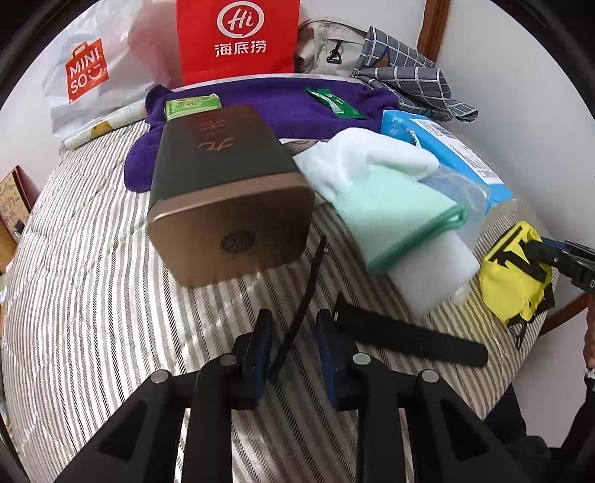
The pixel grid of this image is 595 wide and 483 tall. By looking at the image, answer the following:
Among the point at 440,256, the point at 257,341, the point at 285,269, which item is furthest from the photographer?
the point at 285,269

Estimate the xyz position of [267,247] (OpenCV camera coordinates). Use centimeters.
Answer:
(-1.5, -0.6, 12.5)

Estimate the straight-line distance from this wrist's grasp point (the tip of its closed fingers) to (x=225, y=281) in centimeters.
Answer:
4.7

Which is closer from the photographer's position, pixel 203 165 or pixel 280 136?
pixel 203 165

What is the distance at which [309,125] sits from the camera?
19.5 cm

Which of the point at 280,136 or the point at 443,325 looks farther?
the point at 280,136

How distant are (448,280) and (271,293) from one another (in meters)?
0.108

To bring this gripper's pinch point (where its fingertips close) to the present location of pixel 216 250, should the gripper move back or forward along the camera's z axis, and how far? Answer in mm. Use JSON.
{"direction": "back", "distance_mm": 20}

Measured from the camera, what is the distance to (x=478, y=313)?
0.461ft

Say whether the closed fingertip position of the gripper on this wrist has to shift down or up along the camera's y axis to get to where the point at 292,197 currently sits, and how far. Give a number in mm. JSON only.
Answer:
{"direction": "up", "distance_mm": 63}

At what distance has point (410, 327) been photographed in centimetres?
13.1

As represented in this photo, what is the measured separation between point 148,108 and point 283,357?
36.8 cm

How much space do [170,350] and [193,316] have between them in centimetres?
2.6

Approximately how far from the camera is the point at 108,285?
12.5 cm

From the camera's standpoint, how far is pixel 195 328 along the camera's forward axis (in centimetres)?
12.0

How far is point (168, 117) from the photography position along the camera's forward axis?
0.215 metres

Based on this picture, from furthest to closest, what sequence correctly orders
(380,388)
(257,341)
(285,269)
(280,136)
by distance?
(280,136) > (285,269) > (257,341) > (380,388)

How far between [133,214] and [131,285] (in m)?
0.073

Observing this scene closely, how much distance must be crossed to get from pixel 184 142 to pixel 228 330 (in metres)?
0.116

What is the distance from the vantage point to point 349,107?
297mm

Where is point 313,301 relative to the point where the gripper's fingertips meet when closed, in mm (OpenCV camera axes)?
(12, -9, 7)

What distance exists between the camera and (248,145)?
0.112m

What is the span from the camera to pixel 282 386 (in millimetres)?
109

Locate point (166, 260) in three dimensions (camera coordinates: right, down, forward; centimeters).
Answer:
(-6.4, 0.1, 10.2)

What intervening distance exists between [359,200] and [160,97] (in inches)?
13.27

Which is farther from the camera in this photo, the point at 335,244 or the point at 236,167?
the point at 335,244

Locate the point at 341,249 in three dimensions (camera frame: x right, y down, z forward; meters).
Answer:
(0.034, -0.006, 0.160)
